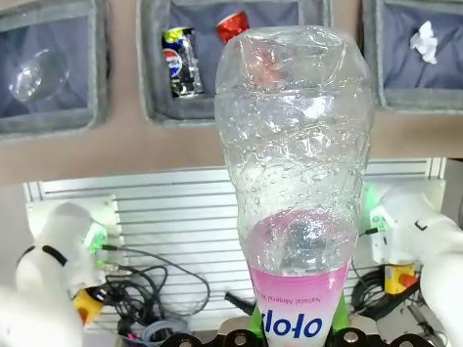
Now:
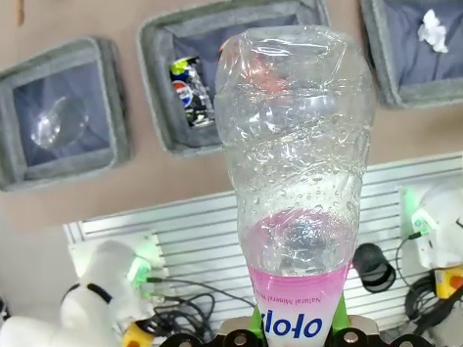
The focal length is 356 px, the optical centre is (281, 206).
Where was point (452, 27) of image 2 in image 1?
[444, 41]
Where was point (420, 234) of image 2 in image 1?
[377, 230]
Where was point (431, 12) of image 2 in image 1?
[428, 24]
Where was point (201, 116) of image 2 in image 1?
[186, 88]
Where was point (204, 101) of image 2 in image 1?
[192, 73]
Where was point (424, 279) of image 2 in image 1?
[373, 273]
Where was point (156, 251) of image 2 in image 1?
[114, 218]
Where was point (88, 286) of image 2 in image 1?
[44, 249]
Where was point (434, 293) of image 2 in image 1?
[381, 288]
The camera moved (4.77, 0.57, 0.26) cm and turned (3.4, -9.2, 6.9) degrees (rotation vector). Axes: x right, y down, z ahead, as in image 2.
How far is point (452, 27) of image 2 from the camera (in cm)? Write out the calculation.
Match in image 1: (444, 41)
Lens distortion: too large to triangulate
Estimated depth ~ 53.9 cm
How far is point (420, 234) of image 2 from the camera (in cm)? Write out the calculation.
Match in image 1: (377, 230)
Lens distortion: too large to triangulate
Estimated depth ~ 79.2 cm
